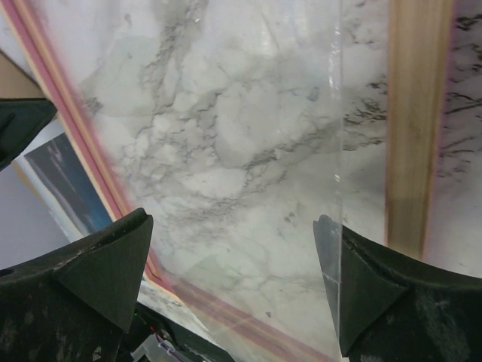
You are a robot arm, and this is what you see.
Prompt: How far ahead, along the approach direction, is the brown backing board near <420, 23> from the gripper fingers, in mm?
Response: 29 millimetres.

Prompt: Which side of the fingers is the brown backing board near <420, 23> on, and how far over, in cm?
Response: Looks like 6.9 centimetres to the right.

